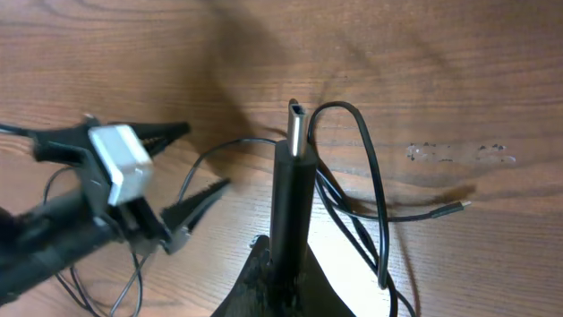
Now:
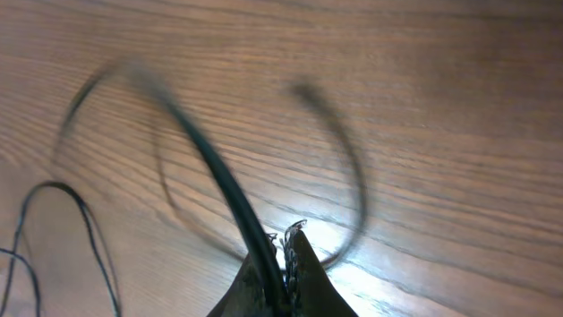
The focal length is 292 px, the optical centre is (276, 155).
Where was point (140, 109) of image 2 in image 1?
[134, 89]
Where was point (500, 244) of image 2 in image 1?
[365, 123]
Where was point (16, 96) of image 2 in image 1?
[36, 101]
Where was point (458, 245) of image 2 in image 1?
[344, 131]
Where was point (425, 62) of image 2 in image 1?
[307, 21]
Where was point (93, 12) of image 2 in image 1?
[91, 26]
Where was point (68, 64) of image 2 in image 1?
[76, 68]
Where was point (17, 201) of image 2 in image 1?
[44, 184]
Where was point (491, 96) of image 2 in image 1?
[345, 34]
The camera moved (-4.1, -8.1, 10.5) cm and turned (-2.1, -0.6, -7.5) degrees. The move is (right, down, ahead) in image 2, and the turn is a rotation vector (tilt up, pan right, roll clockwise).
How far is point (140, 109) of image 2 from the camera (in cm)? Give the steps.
In image 1: (134, 89)
Lens distortion: small
With the camera's turn undone = (134, 89) rotated by (2.1, 0.6, 7.5) degrees = (147, 60)
Disparity in y = 60 - 109 = -49 px
Pixels from centre = 60 - 155 = -95 px
Depth = (focal length * move down - pixels from centre * move ahead) / disparity = (292 * (-8.1) - (-95) * 10.5) / (-49) = (-2365.2 - (-997.5)) / (-49) = -1367.7 / (-49) = 27.9 cm
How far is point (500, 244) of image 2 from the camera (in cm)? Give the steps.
In image 1: (365, 123)
Lens distortion: small
With the camera's turn undone = (365, 123) rotated by (2.1, 0.6, 7.5) degrees = (373, 124)
Disparity in x = 373 - 500 = -127 px
Pixels from centre = 373 - 276 = 97 px
Depth = (focal length * move right - pixels from centre * move ahead) / disparity = (292 * (-4.1) - 97 * 10.5) / (-127) = (-1197.2 - 1018.5) / (-127) = -2215.7 / (-127) = 17.4 cm
